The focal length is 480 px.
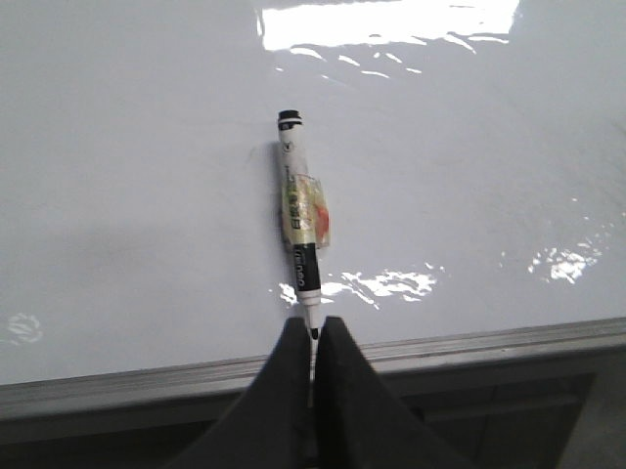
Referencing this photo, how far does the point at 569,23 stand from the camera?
346mm

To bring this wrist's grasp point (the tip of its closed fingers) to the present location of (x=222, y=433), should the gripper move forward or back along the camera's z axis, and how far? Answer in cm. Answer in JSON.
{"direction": "back", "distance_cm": 4.8}

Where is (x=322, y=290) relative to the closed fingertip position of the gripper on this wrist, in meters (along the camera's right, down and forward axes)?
(0.006, 0.015, 0.188)

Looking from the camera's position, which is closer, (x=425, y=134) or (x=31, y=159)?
(x=31, y=159)

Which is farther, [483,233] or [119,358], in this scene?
[483,233]

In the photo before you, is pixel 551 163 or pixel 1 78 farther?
pixel 551 163

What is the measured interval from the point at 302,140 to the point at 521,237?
163 mm

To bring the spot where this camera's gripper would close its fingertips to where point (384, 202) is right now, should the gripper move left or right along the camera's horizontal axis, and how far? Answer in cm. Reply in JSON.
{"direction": "right", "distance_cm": 4.7}

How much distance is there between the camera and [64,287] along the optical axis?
28.3 cm

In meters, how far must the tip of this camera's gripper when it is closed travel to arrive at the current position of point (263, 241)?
0.189

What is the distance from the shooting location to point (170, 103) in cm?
30.3

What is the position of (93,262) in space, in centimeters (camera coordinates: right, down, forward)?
(-13.0, 2.8, 28.7)

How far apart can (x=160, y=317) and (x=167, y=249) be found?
0.132 ft

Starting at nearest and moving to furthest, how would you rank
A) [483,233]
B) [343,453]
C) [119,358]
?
[343,453] < [119,358] < [483,233]

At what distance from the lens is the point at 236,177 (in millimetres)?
304

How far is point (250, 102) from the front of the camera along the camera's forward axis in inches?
12.23

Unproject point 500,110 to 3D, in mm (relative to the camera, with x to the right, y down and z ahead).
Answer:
(128, -72, 334)

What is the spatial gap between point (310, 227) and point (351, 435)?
0.708ft

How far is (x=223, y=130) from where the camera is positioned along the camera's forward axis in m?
0.306

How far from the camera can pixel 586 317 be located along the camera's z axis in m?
0.326

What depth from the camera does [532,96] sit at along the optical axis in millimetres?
338

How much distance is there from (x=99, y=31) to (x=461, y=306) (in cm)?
28.8

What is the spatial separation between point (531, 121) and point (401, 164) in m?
0.099

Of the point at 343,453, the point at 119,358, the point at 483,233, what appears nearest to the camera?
the point at 343,453

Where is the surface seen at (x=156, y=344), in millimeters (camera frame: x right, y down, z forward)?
(-93, 77, 287)

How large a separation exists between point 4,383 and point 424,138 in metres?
0.293

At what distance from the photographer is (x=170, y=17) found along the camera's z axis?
1.012 ft
